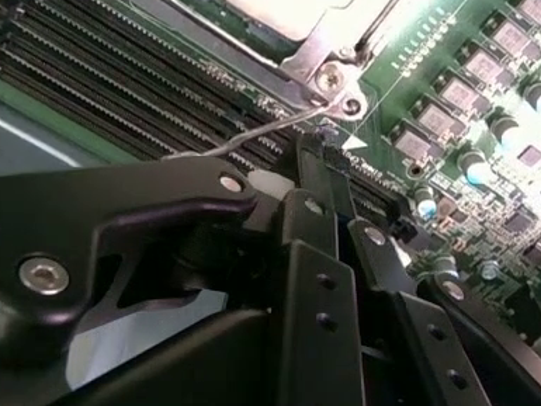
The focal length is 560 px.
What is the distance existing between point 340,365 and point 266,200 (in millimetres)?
54

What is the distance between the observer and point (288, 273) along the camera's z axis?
0.094 metres

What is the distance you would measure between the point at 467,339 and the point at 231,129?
0.099 meters

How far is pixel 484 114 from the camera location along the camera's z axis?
174 millimetres

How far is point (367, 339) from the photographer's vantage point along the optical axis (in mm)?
106

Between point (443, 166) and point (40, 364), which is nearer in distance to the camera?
point (40, 364)

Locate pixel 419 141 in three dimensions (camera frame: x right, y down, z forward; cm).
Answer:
(4.6, -1.9, 17.2)

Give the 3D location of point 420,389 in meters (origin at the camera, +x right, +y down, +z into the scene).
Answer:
(0.022, 0.028, 0.083)

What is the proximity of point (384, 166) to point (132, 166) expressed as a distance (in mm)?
104

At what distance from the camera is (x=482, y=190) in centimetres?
18.9

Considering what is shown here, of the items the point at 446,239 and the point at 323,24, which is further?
the point at 446,239

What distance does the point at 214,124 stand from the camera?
0.582 ft

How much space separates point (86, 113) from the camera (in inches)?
6.94

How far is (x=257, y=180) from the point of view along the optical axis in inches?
5.27

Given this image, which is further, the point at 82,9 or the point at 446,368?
the point at 82,9

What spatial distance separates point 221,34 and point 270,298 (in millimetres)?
94

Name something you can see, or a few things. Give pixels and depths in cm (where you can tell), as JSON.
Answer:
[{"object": "cpu cover", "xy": [349, 11], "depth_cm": 15.1}, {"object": "thin silver wire lever", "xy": [274, 125]}]

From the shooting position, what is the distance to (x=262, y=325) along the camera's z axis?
0.089 meters
